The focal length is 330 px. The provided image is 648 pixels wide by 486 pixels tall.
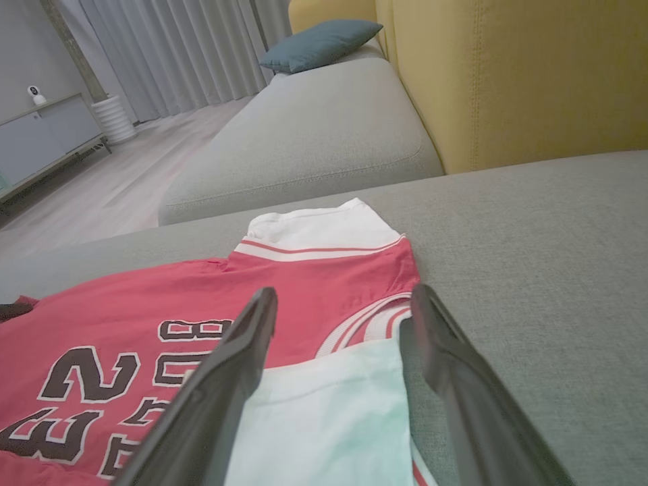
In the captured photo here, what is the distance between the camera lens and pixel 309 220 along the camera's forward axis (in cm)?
33.7

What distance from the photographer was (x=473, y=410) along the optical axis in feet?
0.22

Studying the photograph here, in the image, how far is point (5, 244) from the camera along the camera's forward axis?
1.73m

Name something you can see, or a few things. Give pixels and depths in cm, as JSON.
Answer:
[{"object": "teal pillow", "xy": [318, 44], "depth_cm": 152.0}, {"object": "yellow backrest", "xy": [548, 73], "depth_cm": 41.2}, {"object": "white sleeve", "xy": [325, 412], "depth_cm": 17.1}]

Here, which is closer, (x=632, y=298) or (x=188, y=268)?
(x=632, y=298)

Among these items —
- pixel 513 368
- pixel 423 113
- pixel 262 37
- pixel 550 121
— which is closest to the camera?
pixel 513 368

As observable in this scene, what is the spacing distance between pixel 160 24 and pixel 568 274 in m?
4.17

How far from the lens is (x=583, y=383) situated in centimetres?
16.1

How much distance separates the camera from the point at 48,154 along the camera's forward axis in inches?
93.57

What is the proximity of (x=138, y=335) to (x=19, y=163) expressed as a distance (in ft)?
8.74

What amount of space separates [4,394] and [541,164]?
1.823 ft

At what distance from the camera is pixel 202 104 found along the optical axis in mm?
3759

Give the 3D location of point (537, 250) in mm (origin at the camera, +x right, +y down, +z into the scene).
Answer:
(162, 6, 244)

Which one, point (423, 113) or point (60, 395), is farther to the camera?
point (423, 113)

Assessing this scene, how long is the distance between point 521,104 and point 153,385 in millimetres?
518

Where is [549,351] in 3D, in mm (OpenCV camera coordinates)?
(129, 62, 178)

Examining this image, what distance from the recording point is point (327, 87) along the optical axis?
3.432ft

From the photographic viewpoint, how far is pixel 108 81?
3510mm
